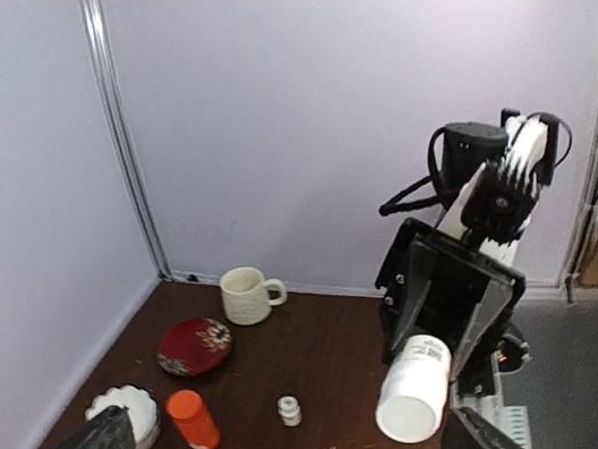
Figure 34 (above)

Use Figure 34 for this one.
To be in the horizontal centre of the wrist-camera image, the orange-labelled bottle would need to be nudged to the right.
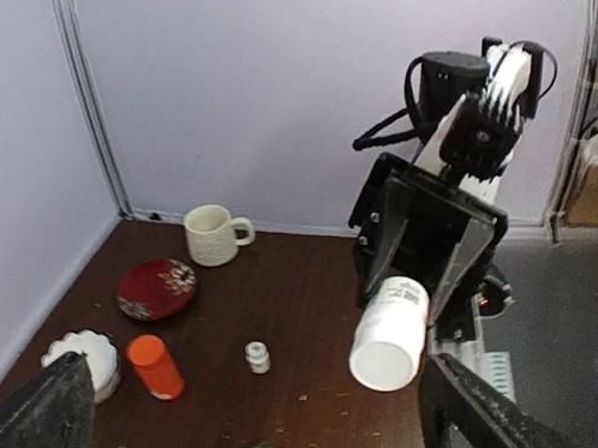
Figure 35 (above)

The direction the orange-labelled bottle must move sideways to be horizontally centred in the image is right.
